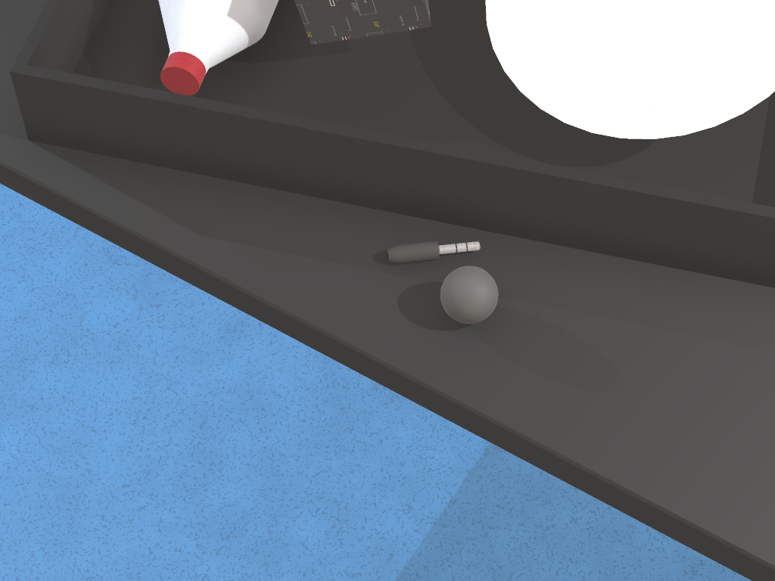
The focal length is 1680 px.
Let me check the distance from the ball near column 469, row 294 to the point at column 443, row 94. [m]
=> About 0.22 m.
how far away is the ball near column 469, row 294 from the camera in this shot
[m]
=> About 1.13 m.
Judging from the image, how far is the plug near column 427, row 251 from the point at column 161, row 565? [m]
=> About 0.71 m.
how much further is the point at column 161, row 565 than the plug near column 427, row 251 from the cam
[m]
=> About 0.58 m.
